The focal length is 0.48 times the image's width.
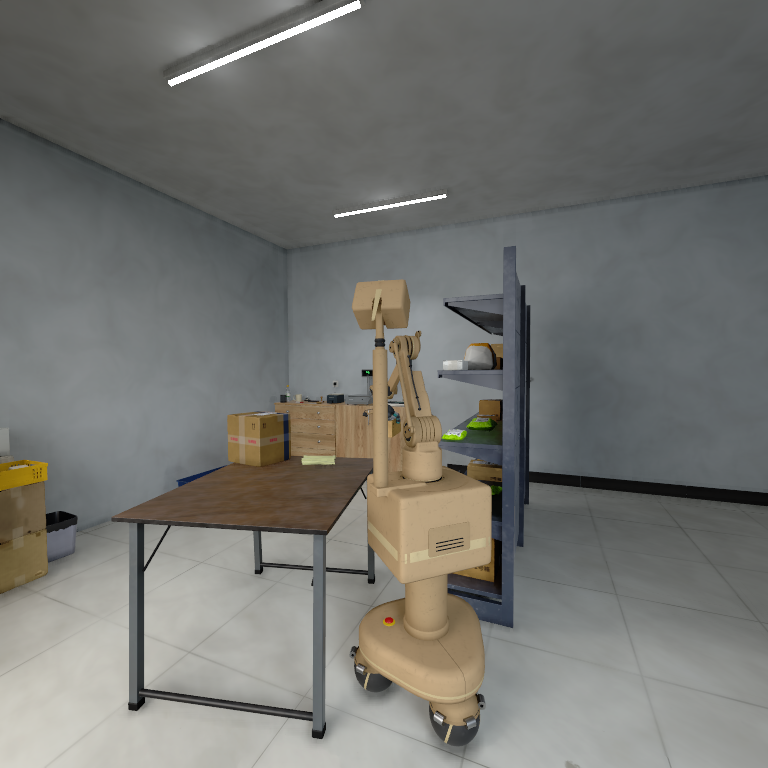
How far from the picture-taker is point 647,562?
2437 mm

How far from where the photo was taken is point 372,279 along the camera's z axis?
481.5cm

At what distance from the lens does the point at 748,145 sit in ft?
9.456

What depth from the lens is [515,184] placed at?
3.469 m

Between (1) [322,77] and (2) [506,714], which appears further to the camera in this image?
(1) [322,77]

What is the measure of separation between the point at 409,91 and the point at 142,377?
3.073 meters

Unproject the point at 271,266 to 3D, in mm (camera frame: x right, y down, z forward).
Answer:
(-1468, -1534, 5006)

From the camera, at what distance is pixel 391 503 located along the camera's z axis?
129.0cm

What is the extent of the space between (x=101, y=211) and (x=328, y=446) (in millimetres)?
3080

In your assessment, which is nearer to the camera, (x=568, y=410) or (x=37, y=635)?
(x=37, y=635)

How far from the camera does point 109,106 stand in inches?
94.94

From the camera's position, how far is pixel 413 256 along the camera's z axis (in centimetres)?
459.6

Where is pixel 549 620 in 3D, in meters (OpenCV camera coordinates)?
(0.813, 1.161, 1.883)

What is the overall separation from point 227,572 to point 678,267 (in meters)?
4.522

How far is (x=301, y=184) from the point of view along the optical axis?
344.3 centimetres

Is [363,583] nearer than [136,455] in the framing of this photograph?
Yes

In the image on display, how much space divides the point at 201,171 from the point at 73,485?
270.1 centimetres

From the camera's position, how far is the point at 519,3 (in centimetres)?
174.8

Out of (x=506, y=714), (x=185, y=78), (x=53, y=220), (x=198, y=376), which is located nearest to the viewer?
(x=506, y=714)

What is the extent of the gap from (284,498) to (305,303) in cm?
404.0

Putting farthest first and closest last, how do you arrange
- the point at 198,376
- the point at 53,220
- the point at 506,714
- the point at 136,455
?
the point at 198,376 → the point at 136,455 → the point at 53,220 → the point at 506,714

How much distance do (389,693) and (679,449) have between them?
3585 millimetres

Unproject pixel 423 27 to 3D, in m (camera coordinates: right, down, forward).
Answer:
(0.192, -1.736, 1.868)
